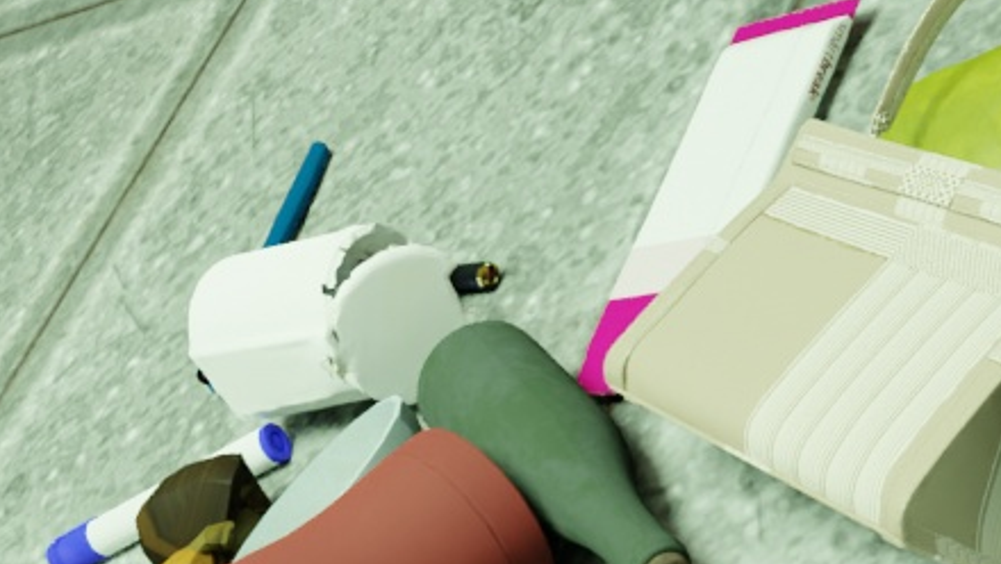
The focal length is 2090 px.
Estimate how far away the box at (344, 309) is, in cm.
91.3
